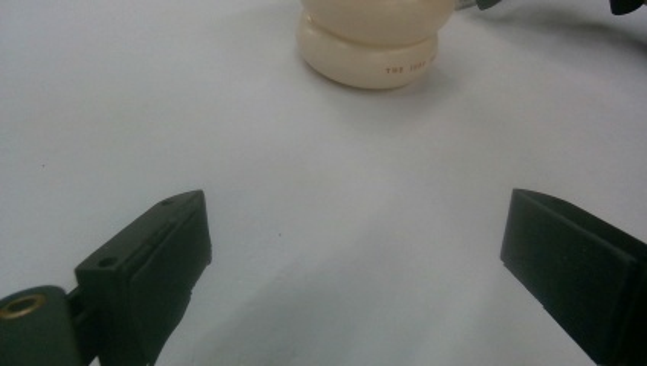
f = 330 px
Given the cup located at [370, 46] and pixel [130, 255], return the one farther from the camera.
the cup located at [370, 46]
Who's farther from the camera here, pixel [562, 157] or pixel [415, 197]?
pixel [562, 157]
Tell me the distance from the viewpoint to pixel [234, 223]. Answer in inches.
6.1 inches
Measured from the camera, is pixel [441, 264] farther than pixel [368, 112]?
no
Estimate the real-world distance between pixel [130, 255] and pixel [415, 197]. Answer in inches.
5.6 inches
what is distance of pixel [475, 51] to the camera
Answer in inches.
11.1 inches
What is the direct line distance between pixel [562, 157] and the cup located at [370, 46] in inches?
5.5 inches
